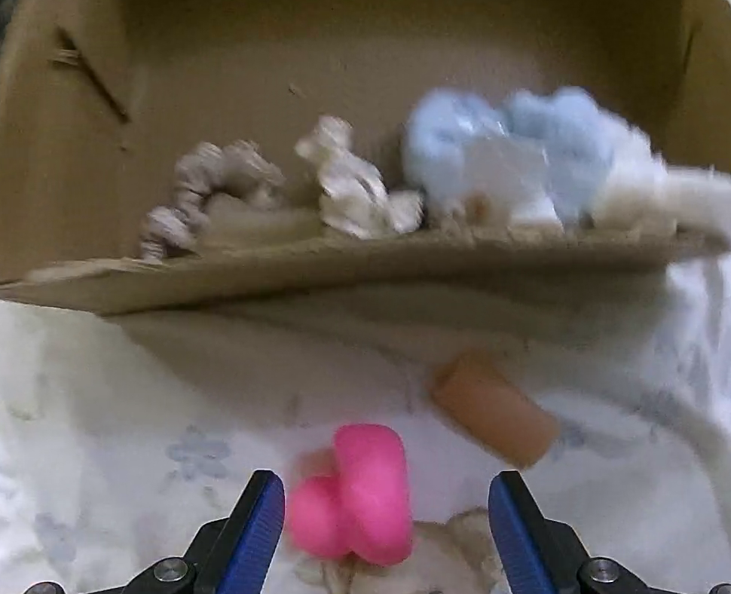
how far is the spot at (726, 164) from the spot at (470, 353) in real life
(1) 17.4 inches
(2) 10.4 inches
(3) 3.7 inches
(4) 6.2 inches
(4) 6.2 inches
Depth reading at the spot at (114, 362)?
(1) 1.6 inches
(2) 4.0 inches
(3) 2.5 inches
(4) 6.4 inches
(4) 6.4 inches
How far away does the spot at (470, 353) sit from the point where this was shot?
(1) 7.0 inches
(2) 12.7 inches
(1) 7.0 inches
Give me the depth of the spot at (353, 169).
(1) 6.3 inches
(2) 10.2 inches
(1) 6.3 inches
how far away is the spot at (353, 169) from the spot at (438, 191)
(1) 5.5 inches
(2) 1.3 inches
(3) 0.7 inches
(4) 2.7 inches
(2) 1.3 inches
